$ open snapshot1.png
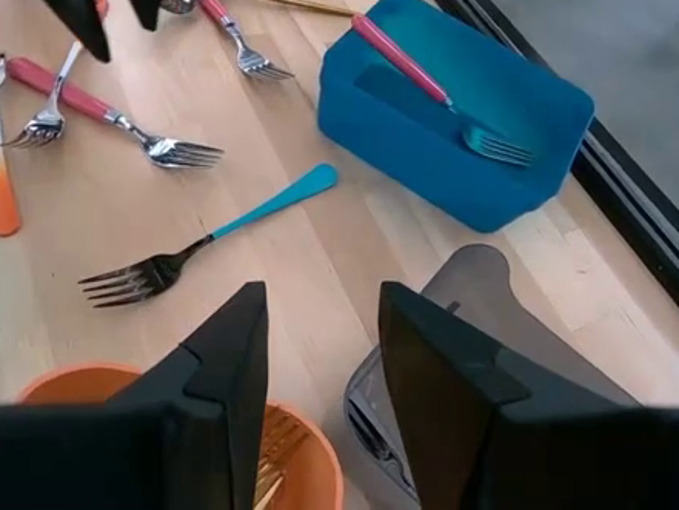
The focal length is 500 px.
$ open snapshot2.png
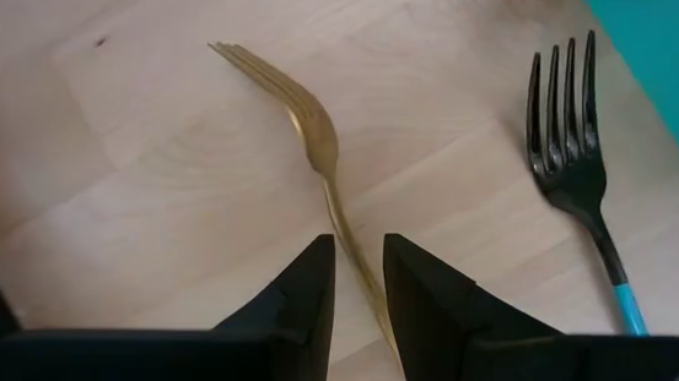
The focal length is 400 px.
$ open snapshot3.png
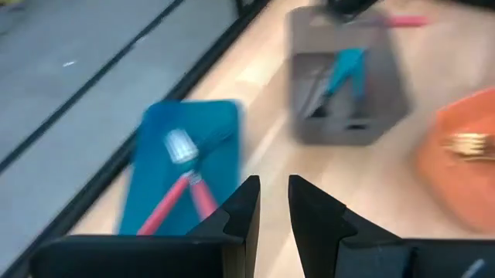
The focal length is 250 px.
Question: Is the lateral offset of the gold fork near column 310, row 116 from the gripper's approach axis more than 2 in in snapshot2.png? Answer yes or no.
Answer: No.

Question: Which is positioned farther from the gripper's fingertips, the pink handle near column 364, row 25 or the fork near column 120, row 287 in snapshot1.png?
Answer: The pink handle.

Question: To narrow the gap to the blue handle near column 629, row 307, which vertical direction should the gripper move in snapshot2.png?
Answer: Down.

